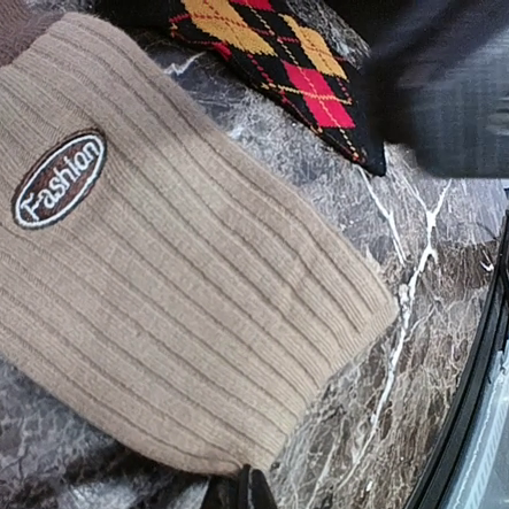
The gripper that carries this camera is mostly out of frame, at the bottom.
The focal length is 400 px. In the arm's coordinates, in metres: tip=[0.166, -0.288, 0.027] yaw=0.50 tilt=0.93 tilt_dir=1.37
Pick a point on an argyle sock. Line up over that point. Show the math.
Argyle sock: at (270, 48)
Where the gripper would land: (196, 472)
Error right in the picture ~ 0.031 m
Error up in the picture ~ 0.168 m
Picture right, in the arm's axes = (cos(yaw), sin(yaw)) = (cos(0.50), sin(0.50)) = (0.878, 0.479)
Picture up, in the arm's axes = (-sin(yaw), cos(yaw)) = (-0.479, 0.878)
Move = error right * picture right + error up * picture up = 0.031 * (0.878, 0.479) + 0.168 * (-0.479, 0.878) = (-0.053, 0.162) m
Goal = tip + move = (0.166, -0.288) + (-0.053, 0.162) = (0.113, -0.126) m
Distance to move = sqrt((-0.053)**2 + 0.162**2) = 0.170 m
Lined up to begin with (within 0.02 m)? 0.170 >= 0.02, so no
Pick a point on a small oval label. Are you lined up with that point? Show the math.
Small oval label: at (59, 183)
Where the gripper would land: (196, 472)
Error right in the picture ~ -0.047 m
Error up in the picture ~ 0.075 m
Picture right, in the arm's axes = (cos(yaw), sin(yaw)) = (cos(0.50), sin(0.50)) = (0.878, 0.479)
Picture up, in the arm's axes = (-sin(yaw), cos(yaw)) = (-0.479, 0.878)
Move = error right * picture right + error up * picture up = -0.047 * (0.878, 0.479) + 0.075 * (-0.479, 0.878) = (-0.077, 0.043) m
Goal = tip + move = (0.166, -0.288) + (-0.077, 0.043) = (0.089, -0.245) m
Distance to move = sqrt((-0.077)**2 + 0.043**2) = 0.088 m
Lined up (within 0.02 m)? 0.088 >= 0.02, so no
